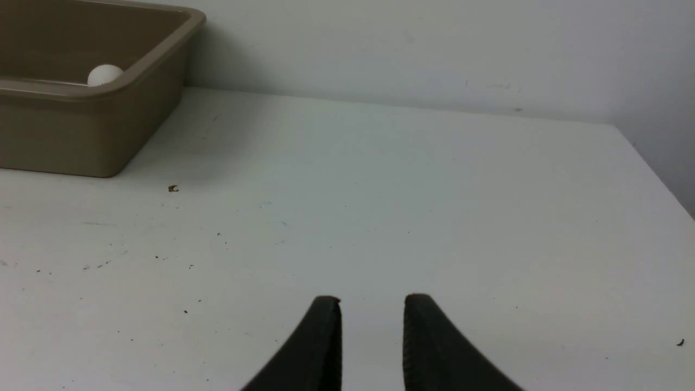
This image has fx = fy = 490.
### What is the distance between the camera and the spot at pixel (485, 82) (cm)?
57.3

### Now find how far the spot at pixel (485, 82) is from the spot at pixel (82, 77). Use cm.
45.6

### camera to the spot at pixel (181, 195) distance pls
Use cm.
40.2

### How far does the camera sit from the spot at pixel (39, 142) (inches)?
15.0

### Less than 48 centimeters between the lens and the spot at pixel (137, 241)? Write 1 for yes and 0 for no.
1

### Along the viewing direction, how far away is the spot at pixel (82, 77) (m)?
0.552

